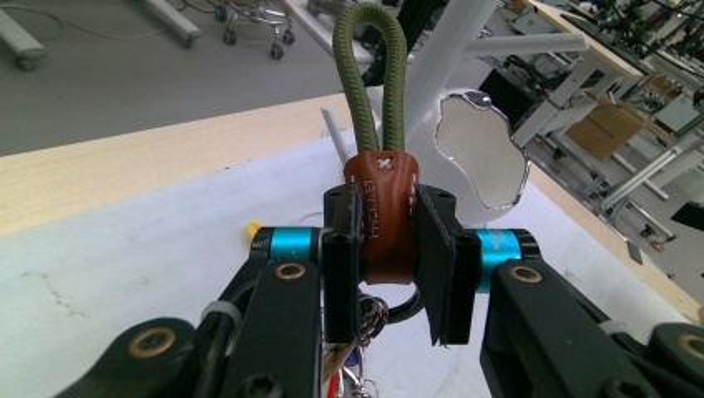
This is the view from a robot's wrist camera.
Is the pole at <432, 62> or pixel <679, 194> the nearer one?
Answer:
Weighing the pole at <432, 62> against pixel <679, 194> for camera distance, the nearer is the pole at <432, 62>.
